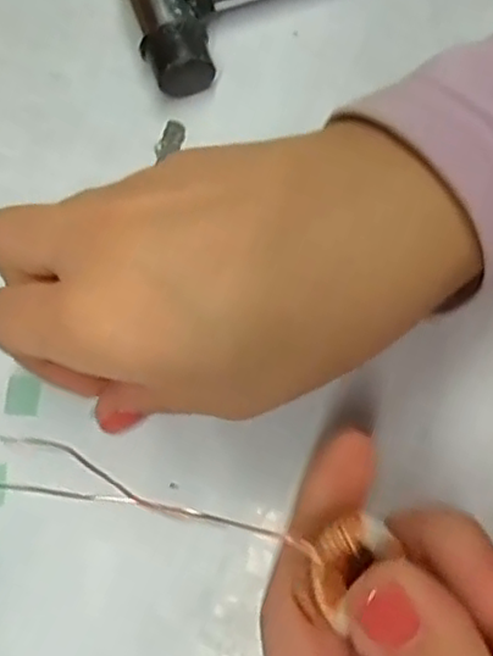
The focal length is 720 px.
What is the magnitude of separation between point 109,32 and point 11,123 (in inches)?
1.93

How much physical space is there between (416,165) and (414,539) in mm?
84

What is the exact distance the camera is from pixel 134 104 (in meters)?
0.259

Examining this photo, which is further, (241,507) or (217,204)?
(241,507)

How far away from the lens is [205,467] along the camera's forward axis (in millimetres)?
238

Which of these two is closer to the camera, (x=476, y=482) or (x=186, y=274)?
(x=186, y=274)

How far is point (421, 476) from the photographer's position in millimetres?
230

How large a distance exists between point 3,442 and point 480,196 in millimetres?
167

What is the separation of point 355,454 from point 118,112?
15.4cm

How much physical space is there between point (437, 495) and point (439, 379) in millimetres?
36

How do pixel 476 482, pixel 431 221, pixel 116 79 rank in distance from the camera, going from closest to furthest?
pixel 431 221 → pixel 476 482 → pixel 116 79

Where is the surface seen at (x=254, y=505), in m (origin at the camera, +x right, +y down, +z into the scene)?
(0.003, 0.054, 0.234)

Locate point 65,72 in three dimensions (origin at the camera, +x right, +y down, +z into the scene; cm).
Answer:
(-6.7, -9.5, 26.3)

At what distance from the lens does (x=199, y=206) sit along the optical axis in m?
0.173

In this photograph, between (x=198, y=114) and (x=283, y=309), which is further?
(x=198, y=114)

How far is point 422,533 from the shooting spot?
0.166 meters

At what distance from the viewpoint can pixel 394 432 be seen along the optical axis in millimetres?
234

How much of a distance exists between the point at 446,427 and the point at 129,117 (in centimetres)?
15.5

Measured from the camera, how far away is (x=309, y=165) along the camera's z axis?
16.7 cm

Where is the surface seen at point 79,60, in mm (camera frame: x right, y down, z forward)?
(-61, -99, 262)

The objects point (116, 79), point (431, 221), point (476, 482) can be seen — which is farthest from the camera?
point (116, 79)

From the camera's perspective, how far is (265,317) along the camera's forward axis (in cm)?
16.3

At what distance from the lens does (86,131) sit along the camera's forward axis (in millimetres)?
261
